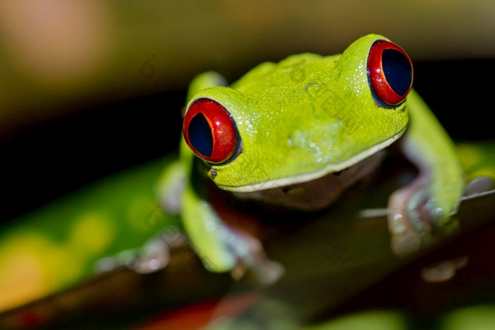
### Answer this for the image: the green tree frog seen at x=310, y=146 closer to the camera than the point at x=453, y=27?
Yes

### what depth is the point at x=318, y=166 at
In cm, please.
~6.8 cm

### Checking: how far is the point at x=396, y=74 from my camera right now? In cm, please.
~7.1 cm

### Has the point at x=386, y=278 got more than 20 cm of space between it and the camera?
No

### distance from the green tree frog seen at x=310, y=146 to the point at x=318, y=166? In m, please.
~0.002 m

